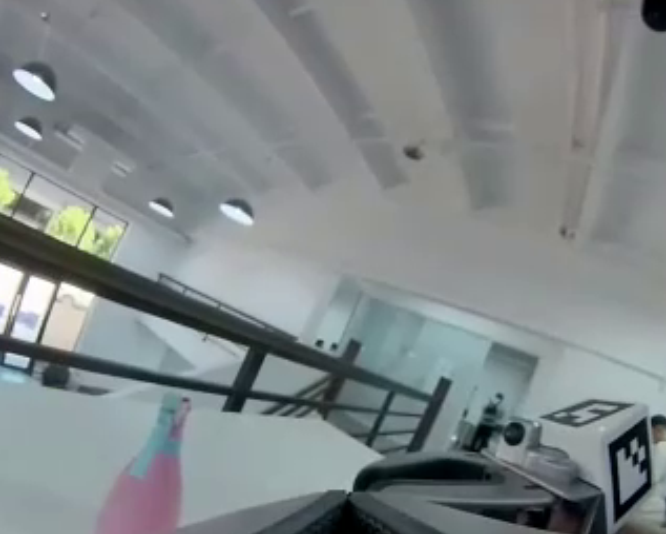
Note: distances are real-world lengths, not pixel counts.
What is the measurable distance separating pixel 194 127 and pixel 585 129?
18.386 ft

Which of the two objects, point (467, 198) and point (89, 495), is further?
point (467, 198)

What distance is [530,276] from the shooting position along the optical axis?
12.241 feet

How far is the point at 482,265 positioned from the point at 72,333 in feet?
26.679

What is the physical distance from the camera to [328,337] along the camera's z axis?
20.779ft

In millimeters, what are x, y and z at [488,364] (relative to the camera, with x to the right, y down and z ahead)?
(2930, 1738, 5361)

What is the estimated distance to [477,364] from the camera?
5.267 m

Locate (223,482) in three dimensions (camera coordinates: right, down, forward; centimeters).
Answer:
(-21.5, 40.1, 49.5)

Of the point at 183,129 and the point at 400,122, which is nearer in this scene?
the point at 400,122

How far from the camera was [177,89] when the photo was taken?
14.957 feet

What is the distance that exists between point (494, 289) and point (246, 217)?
3639 millimetres

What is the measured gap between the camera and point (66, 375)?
502.1 cm

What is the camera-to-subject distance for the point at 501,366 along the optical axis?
5.242 m

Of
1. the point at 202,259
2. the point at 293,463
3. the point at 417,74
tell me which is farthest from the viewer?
the point at 202,259

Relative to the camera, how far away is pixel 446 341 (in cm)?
567.6

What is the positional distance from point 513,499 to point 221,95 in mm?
5195

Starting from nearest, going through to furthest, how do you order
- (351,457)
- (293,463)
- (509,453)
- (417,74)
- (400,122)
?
1. (509,453)
2. (293,463)
3. (351,457)
4. (417,74)
5. (400,122)

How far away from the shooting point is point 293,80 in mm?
3935

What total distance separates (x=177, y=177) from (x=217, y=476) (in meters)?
7.562

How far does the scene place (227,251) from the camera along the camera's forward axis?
21.870ft

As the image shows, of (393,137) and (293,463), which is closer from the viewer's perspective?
(293,463)

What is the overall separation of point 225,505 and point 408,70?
12.373ft

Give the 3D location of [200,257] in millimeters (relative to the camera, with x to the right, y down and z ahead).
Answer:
(-2973, -283, 6972)
